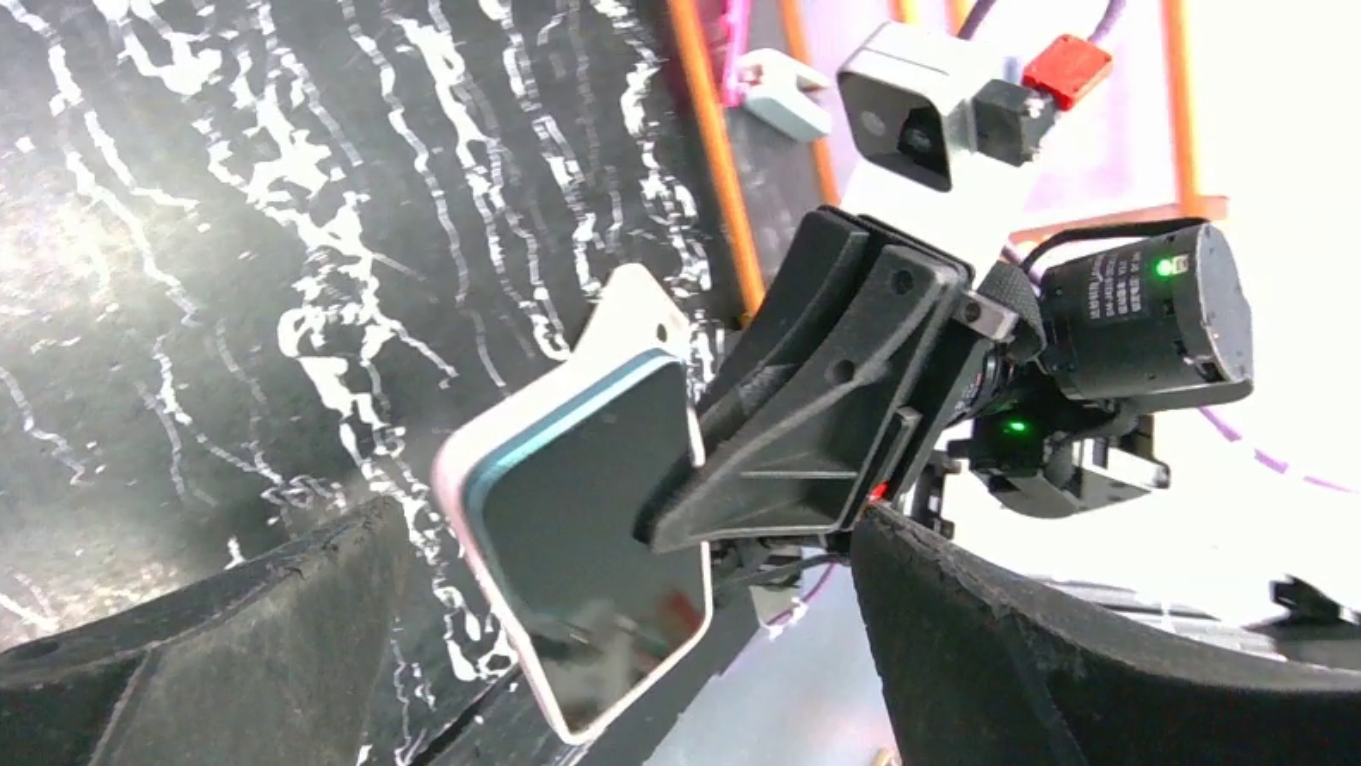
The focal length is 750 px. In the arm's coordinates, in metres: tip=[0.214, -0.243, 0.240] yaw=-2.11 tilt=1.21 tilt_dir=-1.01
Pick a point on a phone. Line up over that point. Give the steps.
Phone: pixel (553, 469)
Going straight down, the gripper lands at: (481, 506)
Gap right in the image ≈ 0.018 m
Gap up in the image ≈ 0.009 m
Image right, in the arm's axes = (cos(yaw), sin(yaw)) = (cos(-2.11), sin(-2.11)) = (-0.513, -0.858)
Image up, in the arm's axes = (-sin(yaw), cos(yaw)) = (0.858, -0.513)
Move = gap right × image right + gap up × image up = 0.018 × (-0.513, -0.858) + 0.009 × (0.858, -0.513) = (-0.002, -0.020) m
New position = tip + move = (0.214, -0.243) + (-0.002, -0.020) = (0.212, -0.263) m
Distance to move = √((-0.002)² + (-0.020)²) = 0.02010 m
Lined up before moving (within 0.02 m)? 0.02010 ≥ 0.02, so no
